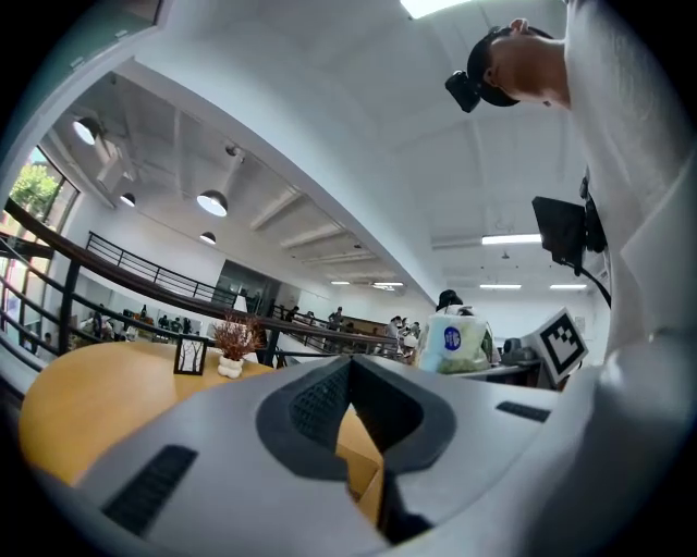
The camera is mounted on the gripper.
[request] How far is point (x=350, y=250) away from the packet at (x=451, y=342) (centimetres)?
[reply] approx 494.0 cm
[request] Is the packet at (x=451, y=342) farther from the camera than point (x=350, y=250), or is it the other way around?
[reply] point (x=350, y=250)
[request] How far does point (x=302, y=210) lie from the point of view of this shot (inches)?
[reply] It's about 150.6 in away.
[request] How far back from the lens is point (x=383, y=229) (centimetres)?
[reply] Point (x=383, y=229) sits about 198.6 cm away.
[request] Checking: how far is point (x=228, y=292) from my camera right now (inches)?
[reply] It's 177.6 in away.
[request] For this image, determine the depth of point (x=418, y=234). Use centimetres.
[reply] Approximately 303.5 cm.
